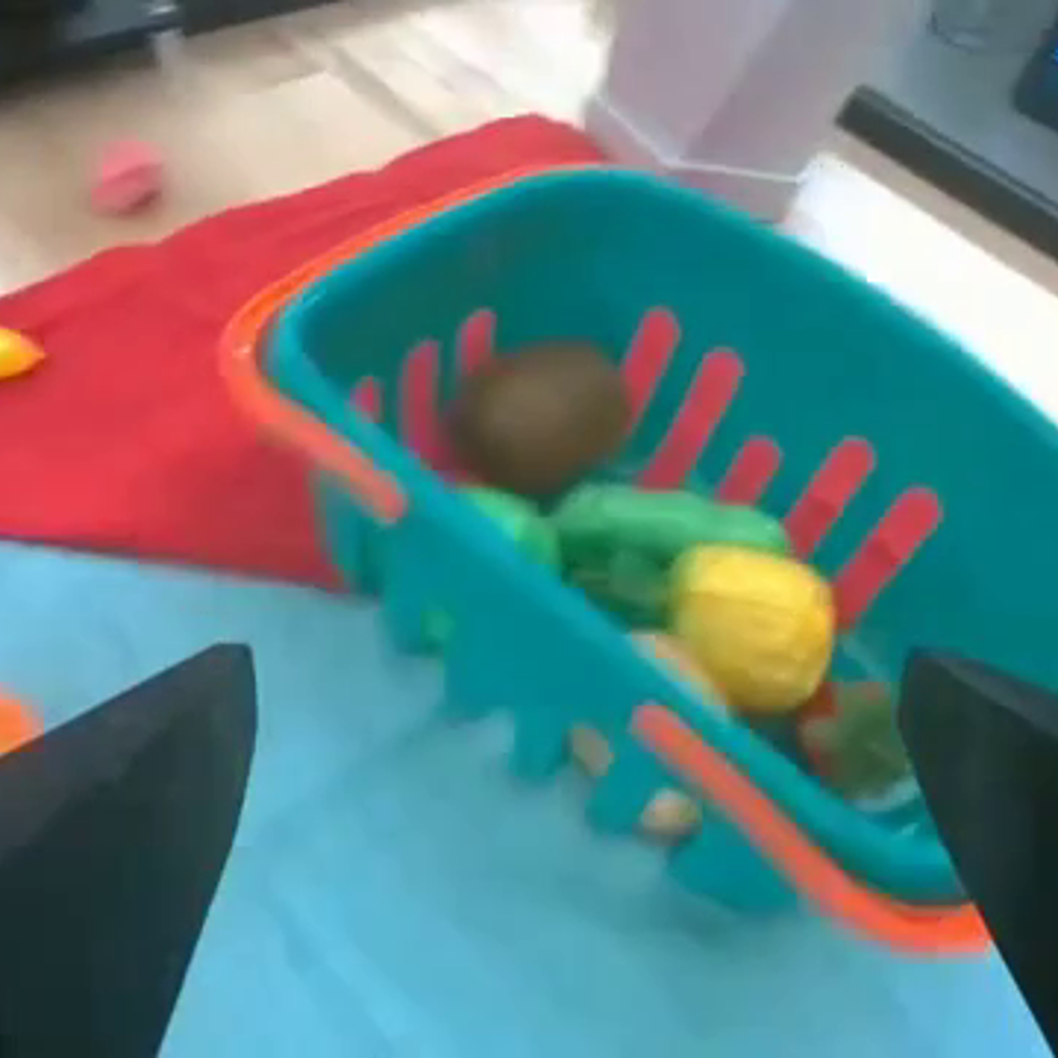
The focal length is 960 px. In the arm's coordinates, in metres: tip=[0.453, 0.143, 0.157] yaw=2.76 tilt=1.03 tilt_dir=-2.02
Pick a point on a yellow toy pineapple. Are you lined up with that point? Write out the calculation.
Yellow toy pineapple: pixel (753, 603)
Spot straight below the gripper: (476, 1002)
Gap right in the image: about 0.075 m
Gap up in the image: about 0.101 m
Image right, in the arm's axes = (cos(yaw), sin(yaw)) = (cos(2.76), sin(2.76)) = (-0.928, 0.372)
Image up, in the arm's axes = (-sin(yaw), cos(yaw)) = (-0.372, -0.928)
Move = gap right * image right + gap up * image up = 0.075 * (-0.928, 0.372) + 0.101 * (-0.372, -0.928) = (-0.107, -0.066) m
Target = tip + move = (0.453, 0.143) + (-0.107, -0.066) = (0.346, 0.077) m
Length of the move = sqrt((-0.107)^2 + (-0.066)^2) = 0.126 m
Lined up (within 0.02 m)? 0.126 >= 0.02, so no
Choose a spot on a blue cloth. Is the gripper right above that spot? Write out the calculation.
Blue cloth: pixel (439, 924)
Spot straight below the gripper: (476, 1002)
Gap right in the image: about -0.011 m
Gap up in the image: about 0.018 m
Image right, in the arm's axes = (cos(yaw), sin(yaw)) = (cos(2.76), sin(2.76)) = (-0.928, 0.372)
Image up, in the arm's axes = (-sin(yaw), cos(yaw)) = (-0.372, -0.928)
Move = gap right * image right + gap up * image up = -0.011 * (-0.928, 0.372) + 0.018 * (-0.372, -0.928) = (0.004, -0.021) m
Target = tip + move = (0.453, 0.143) + (0.004, -0.021) = (0.457, 0.122) m
Length of the move = sqrt(0.004^2 + (-0.021)^2) = 0.021 m
Lined up (within 0.02 m)? 0.021 >= 0.02, so no
